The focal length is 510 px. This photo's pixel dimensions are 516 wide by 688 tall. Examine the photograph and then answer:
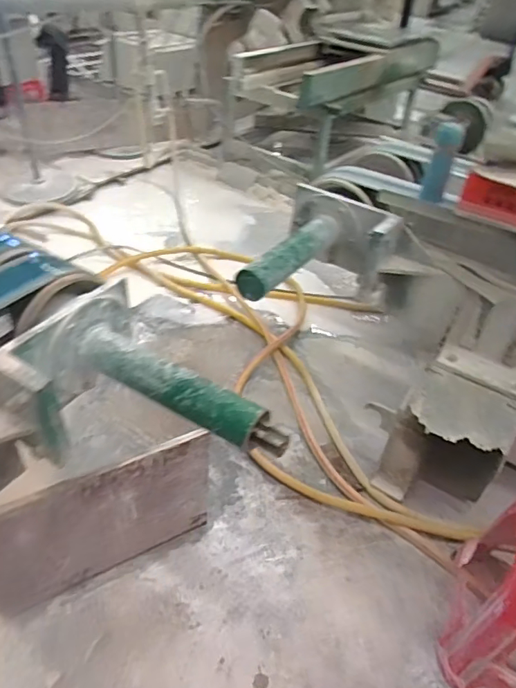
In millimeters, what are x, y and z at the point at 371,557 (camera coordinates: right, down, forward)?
(313, 586, 1388)

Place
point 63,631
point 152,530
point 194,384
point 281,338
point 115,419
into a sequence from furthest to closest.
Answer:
point 281,338 > point 115,419 > point 152,530 > point 63,631 > point 194,384

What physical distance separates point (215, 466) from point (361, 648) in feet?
2.13

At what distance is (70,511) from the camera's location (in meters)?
1.12

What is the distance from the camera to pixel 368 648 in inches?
48.48

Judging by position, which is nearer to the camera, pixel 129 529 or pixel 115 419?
pixel 129 529

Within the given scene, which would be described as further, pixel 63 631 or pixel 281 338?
pixel 281 338

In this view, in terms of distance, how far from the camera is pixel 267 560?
138.4cm

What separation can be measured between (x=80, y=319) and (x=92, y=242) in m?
1.80

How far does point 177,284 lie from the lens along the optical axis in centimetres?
236.9

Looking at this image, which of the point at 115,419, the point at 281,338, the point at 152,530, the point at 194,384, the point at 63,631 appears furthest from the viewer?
the point at 281,338

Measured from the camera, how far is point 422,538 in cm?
148.9

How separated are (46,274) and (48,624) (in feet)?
2.64

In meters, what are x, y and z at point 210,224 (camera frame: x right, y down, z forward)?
(-0.265, -0.666, 2.823)

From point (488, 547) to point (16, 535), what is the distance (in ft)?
4.18

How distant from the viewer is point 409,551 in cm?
145.4

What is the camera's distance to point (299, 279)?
2.38m

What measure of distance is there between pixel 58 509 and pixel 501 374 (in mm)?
1176

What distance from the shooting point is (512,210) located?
46.72 inches

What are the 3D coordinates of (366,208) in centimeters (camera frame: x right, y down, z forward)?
(30.3, -37.9, 141.7)

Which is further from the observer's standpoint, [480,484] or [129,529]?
[480,484]

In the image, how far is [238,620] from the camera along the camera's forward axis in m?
1.27

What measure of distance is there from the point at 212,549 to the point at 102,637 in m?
0.35
